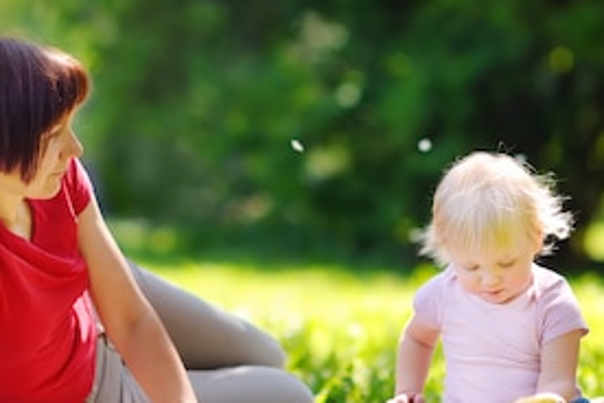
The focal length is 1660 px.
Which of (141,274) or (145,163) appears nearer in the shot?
(141,274)

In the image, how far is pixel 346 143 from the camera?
13589mm

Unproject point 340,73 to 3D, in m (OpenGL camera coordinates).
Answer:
(0.32, 1.06, -13.70)

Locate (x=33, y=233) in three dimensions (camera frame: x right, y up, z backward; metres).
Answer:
(-0.68, -0.08, -4.24)

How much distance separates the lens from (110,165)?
2721cm

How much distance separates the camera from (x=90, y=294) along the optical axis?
14.8 ft

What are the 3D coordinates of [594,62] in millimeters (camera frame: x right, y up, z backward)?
(2362, 1123, -13343)

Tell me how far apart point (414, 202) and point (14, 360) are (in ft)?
31.0

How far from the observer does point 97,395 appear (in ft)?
15.1

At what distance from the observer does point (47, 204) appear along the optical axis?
4283 mm

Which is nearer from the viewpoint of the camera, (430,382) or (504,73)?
(430,382)

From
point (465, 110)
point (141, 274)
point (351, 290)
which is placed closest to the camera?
point (141, 274)

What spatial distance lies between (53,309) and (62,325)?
11cm

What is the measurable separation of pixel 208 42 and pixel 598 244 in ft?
32.5

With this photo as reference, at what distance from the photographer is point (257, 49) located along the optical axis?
1484cm

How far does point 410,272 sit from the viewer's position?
42.9ft

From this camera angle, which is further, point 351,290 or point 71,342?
point 351,290

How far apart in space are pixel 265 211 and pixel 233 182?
1.45 ft

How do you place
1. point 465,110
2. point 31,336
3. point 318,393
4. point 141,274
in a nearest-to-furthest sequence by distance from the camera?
point 31,336, point 141,274, point 318,393, point 465,110

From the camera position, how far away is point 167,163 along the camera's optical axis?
2642cm

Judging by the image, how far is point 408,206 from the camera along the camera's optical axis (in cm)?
1349

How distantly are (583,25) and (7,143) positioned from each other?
9530 millimetres

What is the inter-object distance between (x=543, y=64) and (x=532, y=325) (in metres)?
9.38
